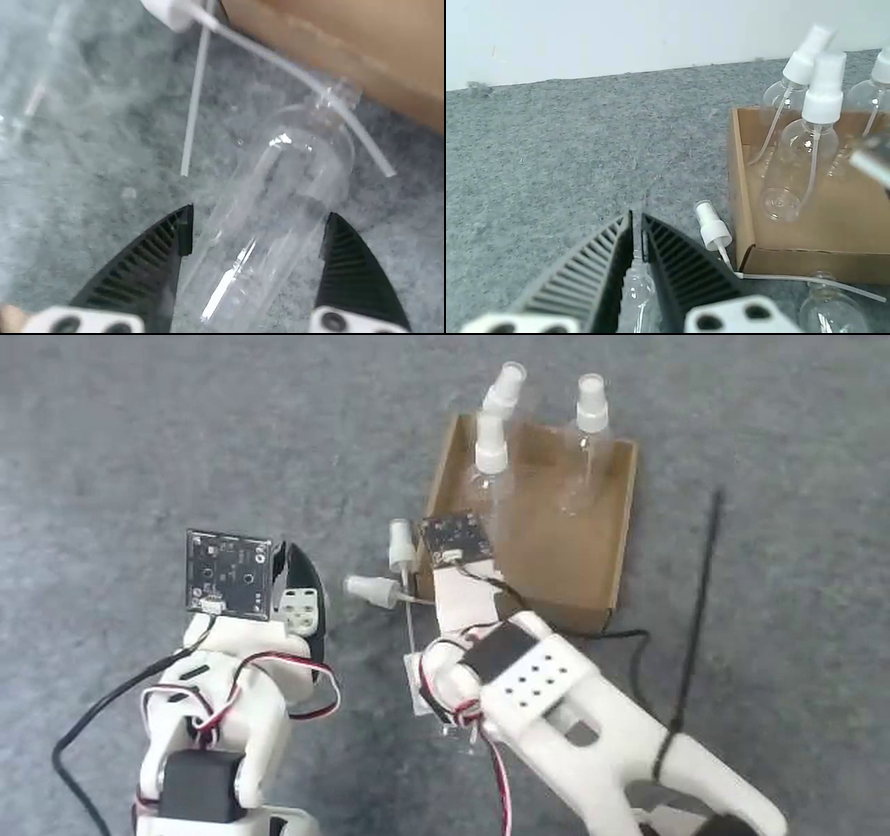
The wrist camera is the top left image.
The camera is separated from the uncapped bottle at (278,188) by sixteen centimetres.
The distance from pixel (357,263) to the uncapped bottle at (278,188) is seven centimetres.
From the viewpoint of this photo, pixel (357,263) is ten centimetres away.
